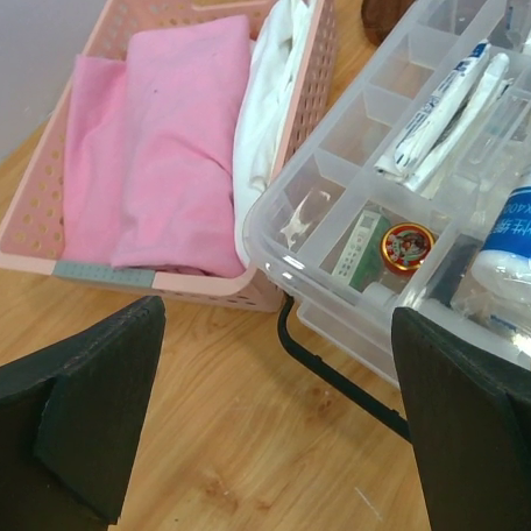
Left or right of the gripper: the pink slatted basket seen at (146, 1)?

Left, judging by the image.

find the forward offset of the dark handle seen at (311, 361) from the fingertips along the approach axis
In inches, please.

About 2.5 inches.

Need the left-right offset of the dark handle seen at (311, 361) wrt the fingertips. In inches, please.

0.9 inches right to line up with the dark handle seen at (311, 361).

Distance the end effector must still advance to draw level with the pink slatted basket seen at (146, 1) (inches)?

The pink slatted basket seen at (146, 1) is 14.8 inches ahead.

